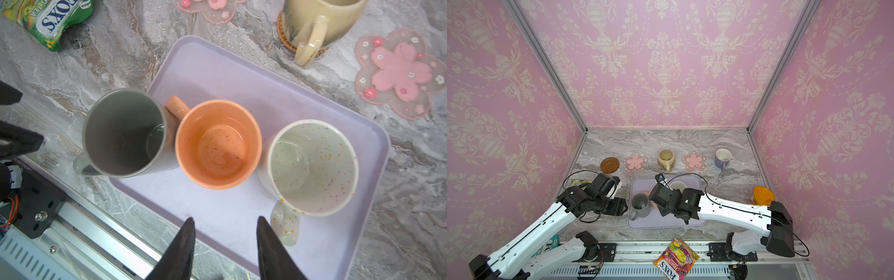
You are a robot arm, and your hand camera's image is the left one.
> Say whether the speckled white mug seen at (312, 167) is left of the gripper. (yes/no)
no
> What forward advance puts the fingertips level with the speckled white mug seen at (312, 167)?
12.8cm
